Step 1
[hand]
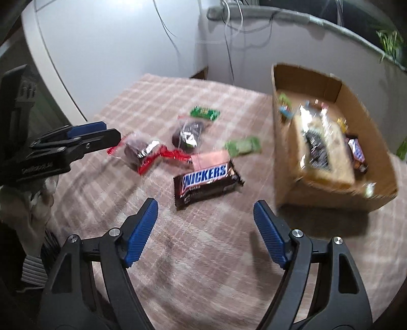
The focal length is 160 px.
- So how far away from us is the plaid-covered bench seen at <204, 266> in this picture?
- 4.9 inches
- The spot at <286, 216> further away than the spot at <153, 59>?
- Nope
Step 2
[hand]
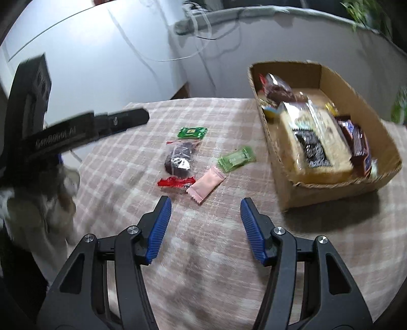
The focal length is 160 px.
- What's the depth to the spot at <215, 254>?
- 5.4 inches
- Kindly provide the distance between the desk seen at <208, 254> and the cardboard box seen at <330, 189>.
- 5.0 inches
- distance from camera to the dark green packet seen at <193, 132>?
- 9.8 inches
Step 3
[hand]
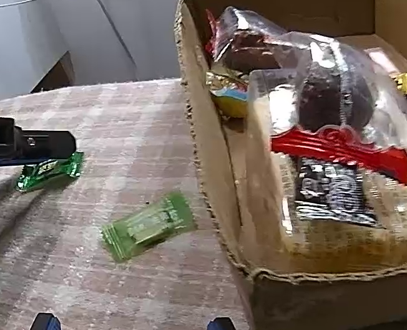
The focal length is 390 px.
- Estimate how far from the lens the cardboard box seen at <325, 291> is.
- 3.6 inches
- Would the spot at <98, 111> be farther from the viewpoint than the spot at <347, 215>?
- Yep
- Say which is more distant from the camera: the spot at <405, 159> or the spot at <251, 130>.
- The spot at <251, 130>
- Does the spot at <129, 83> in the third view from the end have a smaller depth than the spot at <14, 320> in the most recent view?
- Nope
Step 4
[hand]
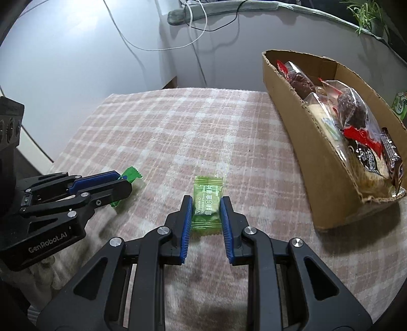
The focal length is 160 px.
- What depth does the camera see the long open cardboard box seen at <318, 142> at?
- 3.3 inches
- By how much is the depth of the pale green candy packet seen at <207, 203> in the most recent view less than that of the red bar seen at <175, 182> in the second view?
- 2.9 inches
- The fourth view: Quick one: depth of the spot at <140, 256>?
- 2.2 inches
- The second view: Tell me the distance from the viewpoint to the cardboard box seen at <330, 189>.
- 3.5 inches
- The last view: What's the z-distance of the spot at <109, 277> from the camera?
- 1.6 inches
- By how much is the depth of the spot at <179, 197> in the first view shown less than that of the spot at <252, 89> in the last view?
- 17.0 inches
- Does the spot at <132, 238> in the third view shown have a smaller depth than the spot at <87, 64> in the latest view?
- Yep
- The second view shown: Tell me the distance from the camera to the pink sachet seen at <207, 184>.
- 7.1 inches
